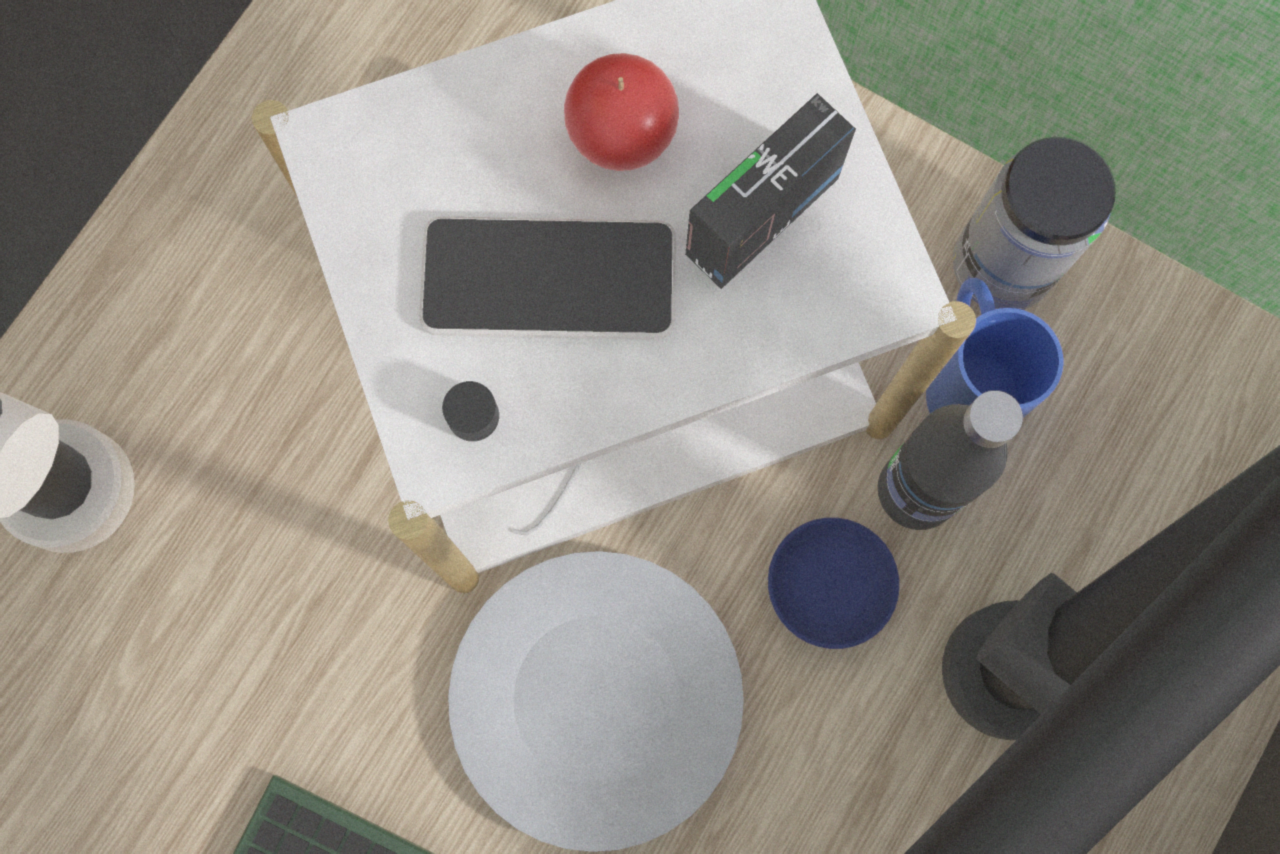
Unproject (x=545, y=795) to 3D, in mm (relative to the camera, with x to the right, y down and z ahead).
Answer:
(-65, 253, 987)

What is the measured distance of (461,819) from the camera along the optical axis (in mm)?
993

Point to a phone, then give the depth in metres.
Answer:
(548, 278), 0.797 metres

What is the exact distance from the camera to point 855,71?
1.656 m

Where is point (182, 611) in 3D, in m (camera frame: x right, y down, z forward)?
(-0.326, 0.132, 1.024)

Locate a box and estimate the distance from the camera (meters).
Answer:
(768, 190), 0.743 meters

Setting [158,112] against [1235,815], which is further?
[158,112]

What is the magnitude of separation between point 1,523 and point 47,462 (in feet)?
0.437

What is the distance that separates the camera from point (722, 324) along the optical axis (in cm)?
80.0

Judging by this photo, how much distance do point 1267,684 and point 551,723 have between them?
507 millimetres

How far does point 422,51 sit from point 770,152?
1.538 feet

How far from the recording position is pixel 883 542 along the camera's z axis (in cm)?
101.7

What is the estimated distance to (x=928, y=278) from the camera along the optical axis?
0.806 metres

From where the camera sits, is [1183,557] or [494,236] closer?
[1183,557]

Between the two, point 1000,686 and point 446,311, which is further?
point 1000,686

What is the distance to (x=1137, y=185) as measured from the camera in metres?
1.536

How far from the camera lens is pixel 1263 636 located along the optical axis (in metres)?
0.599

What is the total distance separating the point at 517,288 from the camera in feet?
2.610

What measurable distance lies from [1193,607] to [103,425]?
0.774 metres
